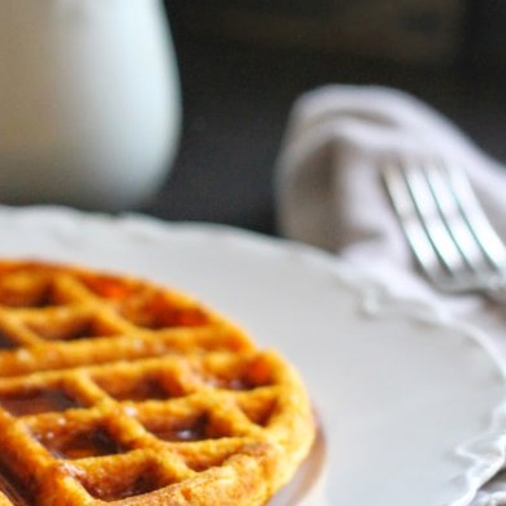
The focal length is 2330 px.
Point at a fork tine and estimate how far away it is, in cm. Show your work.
Location: (410, 219)
Edges: (388, 163), (435, 277)
Apparent span = √((435 − 388)² + (277 − 163)²) = 123 px
True span ≈ 3.6 cm
Distance from the camera = focal length × true span / apparent span = 2330 × 3.6 / 123 = 68.2 cm
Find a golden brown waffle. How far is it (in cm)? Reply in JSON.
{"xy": [21, 318], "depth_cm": 58.3}
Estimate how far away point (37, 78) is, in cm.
67.7
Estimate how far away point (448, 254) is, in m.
0.654
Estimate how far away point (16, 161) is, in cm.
68.4
